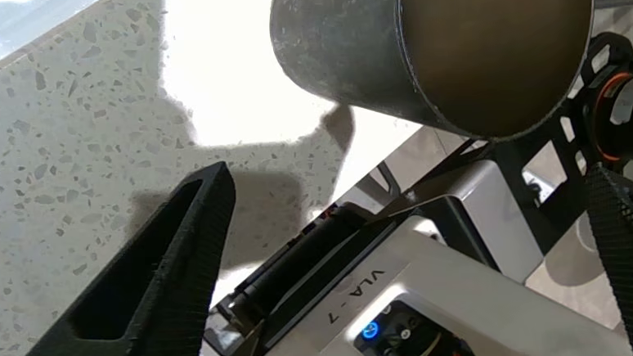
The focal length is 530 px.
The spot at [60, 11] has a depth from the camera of 21.1 cm.
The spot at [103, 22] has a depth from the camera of 21.2 cm.
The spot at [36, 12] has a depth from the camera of 20.7 cm.
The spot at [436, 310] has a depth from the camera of 38.1 cm.
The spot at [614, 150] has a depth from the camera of 51.4 cm.
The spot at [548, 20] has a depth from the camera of 17.5 cm.
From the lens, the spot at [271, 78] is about 24.4 cm away.
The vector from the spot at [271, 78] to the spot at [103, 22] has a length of 7.0 cm.
